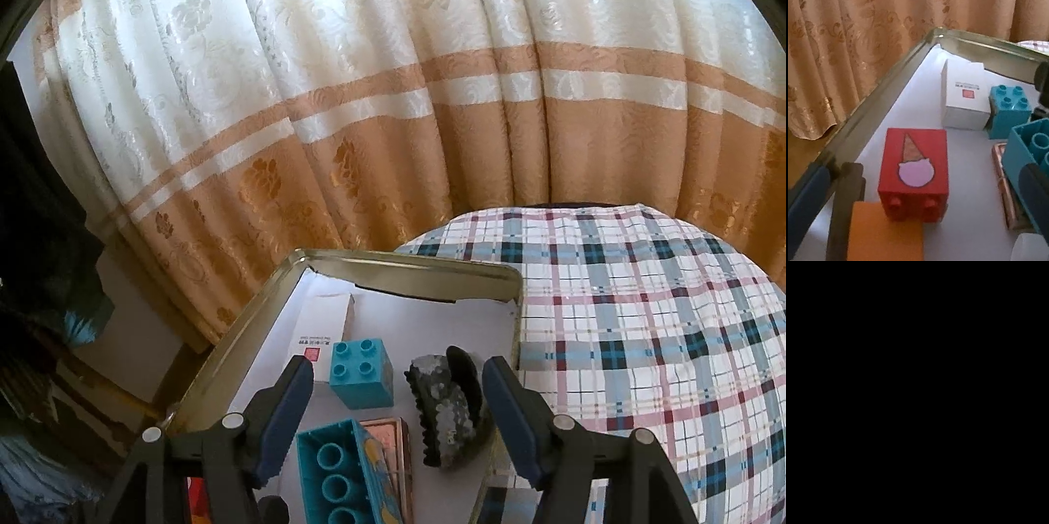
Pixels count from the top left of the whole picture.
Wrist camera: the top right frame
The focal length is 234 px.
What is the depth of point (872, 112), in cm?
19.1
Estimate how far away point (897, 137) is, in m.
0.117
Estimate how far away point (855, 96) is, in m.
0.721
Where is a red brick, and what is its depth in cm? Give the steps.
Position in the image: (914, 175)
Endpoints: (880, 174), (948, 176)
Size in pixels = √((948 − 880)² + (176 − 174)²) = 68 px
Actual size ≈ 3.1 cm
Distance = focal length × actual size / size in pixels = 234 × 3.1 / 68 = 10.7 cm
